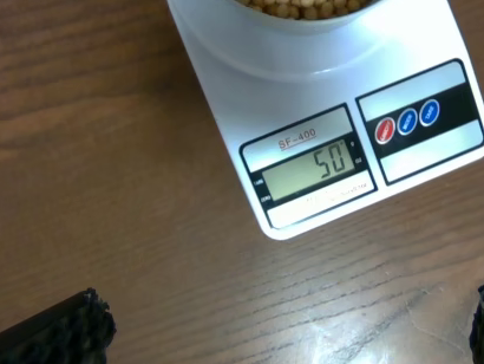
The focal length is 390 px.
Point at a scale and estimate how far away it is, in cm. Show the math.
Pixel: (432, 52)
Edge pixels: (212, 110), (451, 10)
Apparent size = √((451 − 212)² + (110 − 10)²) = 259 px
Actual size ≈ 15.1 cm
Distance from the camera = focal length × actual size ÷ apparent size = 390 × 15.1 ÷ 259 = 22.7 cm
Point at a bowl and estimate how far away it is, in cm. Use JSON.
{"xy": [302, 27], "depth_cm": 18.2}
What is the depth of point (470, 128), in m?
0.229
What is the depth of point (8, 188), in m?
0.234
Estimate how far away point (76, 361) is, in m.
0.084
